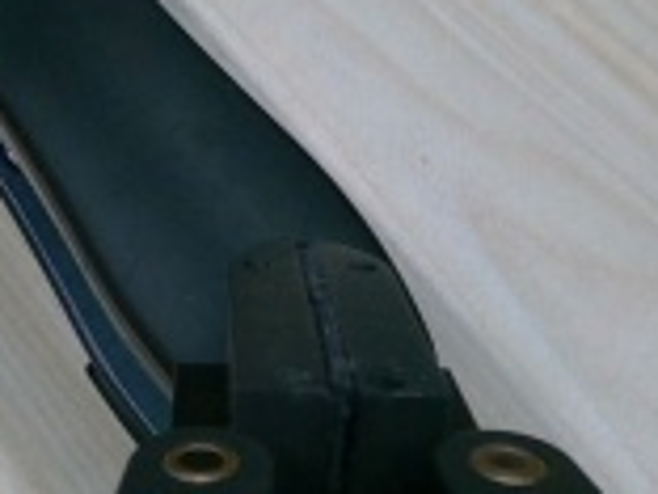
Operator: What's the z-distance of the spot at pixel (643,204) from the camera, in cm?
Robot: Looks like 21.2 cm.
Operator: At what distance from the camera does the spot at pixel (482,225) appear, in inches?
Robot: The camera is 8.2 in from the spot at pixel (482,225).
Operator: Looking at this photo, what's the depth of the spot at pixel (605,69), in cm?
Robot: The camera is 22.4 cm from the spot at pixel (605,69).
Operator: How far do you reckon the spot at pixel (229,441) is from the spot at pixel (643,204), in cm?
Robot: About 15.8 cm apart.
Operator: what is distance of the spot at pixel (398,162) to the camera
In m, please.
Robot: Roughly 0.212 m from the viewpoint.
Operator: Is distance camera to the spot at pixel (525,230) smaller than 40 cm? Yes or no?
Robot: yes
